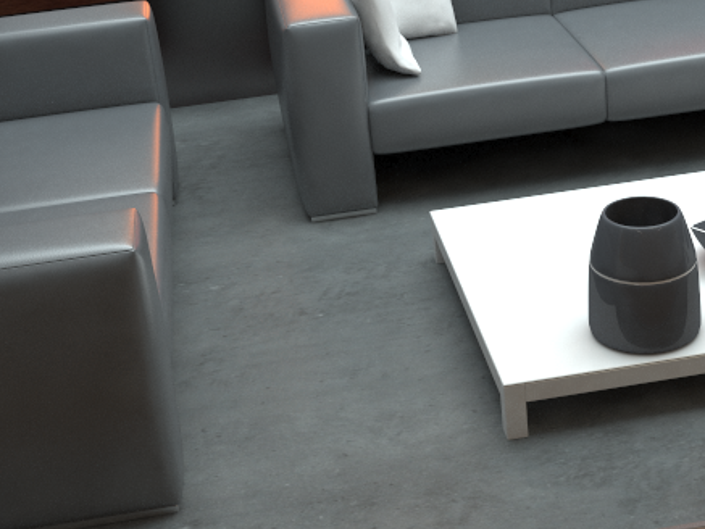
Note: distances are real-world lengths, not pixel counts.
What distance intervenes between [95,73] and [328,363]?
1392mm

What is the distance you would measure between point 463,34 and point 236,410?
6.03 feet

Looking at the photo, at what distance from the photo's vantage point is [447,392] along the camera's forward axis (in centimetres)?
356

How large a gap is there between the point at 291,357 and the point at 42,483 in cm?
87

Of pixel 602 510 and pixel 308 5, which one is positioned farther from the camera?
pixel 308 5

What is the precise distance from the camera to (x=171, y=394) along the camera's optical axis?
3.16 m

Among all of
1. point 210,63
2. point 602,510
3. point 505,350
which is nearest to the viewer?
point 602,510

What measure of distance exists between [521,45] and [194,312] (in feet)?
4.77

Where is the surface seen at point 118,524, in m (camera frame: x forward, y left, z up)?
(3.22, 0.51, -0.57)

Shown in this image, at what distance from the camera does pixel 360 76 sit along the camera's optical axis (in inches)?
171

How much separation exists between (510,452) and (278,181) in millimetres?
1840

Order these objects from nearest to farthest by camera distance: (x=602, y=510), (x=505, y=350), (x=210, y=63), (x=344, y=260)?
(x=602, y=510) → (x=505, y=350) → (x=344, y=260) → (x=210, y=63)

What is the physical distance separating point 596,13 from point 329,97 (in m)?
1.16

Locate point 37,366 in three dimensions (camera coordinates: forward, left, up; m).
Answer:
(3.00, 0.65, -0.21)

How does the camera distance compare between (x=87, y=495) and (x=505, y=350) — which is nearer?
(x=87, y=495)

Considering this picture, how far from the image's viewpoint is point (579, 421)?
3387 millimetres

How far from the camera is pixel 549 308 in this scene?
3.58 meters

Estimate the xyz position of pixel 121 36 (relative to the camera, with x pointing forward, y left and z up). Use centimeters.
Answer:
(451, 73, 72)

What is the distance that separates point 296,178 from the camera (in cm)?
456

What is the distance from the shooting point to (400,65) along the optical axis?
450 centimetres

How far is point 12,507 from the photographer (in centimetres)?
315

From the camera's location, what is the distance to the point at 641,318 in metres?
3.29

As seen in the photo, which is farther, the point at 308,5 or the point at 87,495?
the point at 308,5
